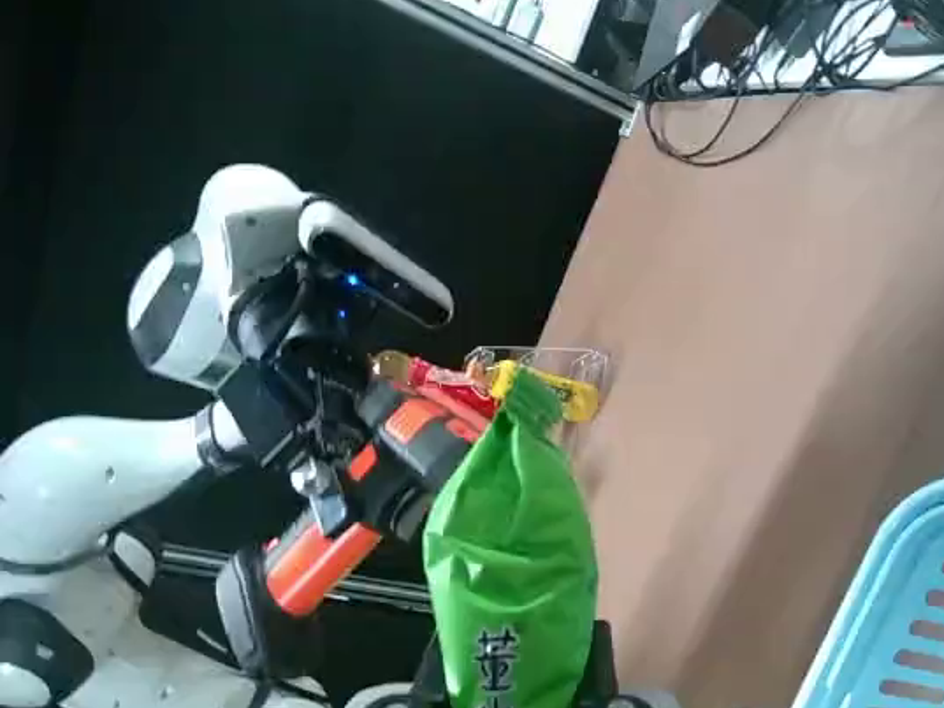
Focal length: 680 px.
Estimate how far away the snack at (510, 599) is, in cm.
12.2
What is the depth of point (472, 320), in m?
1.380
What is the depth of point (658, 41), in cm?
116.7
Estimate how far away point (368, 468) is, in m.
0.372
